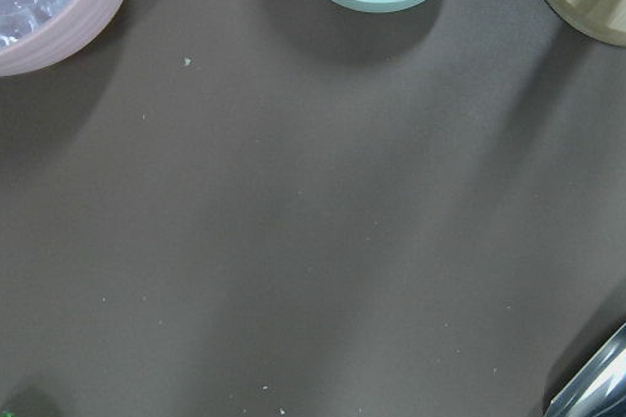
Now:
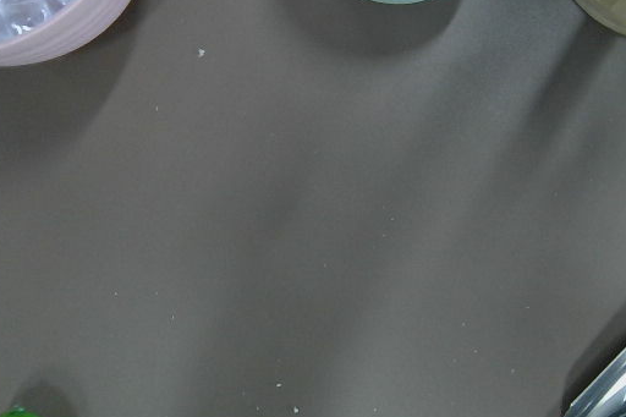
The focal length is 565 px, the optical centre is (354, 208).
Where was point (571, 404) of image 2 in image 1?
[551, 401]
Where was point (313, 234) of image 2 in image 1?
[299, 238]
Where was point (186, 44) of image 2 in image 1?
[172, 54]
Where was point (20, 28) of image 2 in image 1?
[7, 39]
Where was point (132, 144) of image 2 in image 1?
[120, 152]
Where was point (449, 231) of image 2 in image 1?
[432, 234]
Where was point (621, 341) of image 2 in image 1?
[601, 339]
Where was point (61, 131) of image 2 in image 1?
[49, 140]
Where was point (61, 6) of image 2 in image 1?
[48, 18]
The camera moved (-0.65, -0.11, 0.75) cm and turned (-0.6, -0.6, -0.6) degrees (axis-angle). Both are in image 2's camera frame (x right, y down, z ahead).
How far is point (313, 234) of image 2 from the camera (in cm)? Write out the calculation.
In image 1: (299, 238)
Lens distortion: small
Corrected for the turn = (299, 238) rotated by (0.6, 0.6, 0.6) degrees = (305, 231)
Parallax in x = 305 - 313 = -8 px, too small to triangulate
Depth: about 37.6 cm
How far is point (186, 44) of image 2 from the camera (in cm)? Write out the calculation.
In image 1: (172, 54)
Lens distortion: small
Corrected for the turn = (172, 54) rotated by (0.6, 0.6, 0.6) degrees = (180, 46)
Parallax in x = 180 - 186 = -6 px, too small to triangulate
Depth: about 38.8 cm
